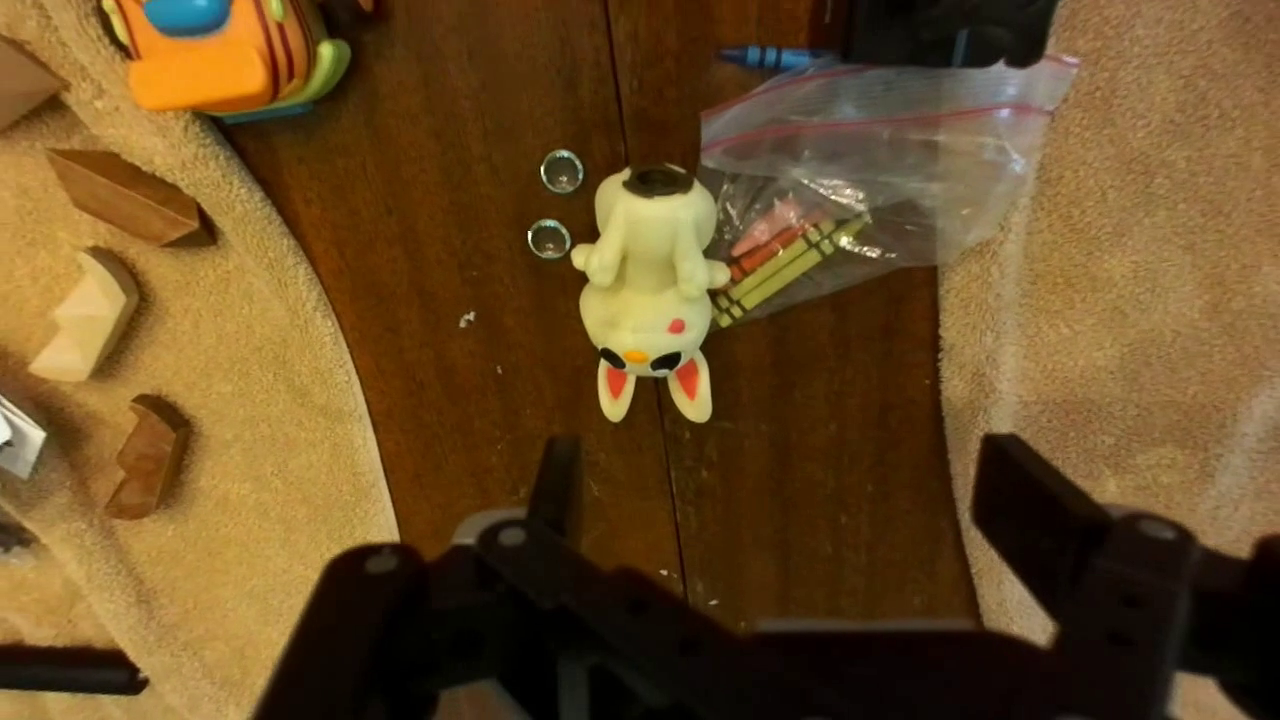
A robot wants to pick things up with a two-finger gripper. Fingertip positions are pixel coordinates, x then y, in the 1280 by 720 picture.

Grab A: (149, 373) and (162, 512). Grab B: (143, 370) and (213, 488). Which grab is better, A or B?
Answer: A

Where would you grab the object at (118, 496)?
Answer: [[112, 434], [203, 465]]

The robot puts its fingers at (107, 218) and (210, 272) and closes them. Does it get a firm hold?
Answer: No

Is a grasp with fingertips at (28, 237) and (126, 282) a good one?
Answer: No

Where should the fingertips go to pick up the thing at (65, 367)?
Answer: [[51, 287], [150, 341]]

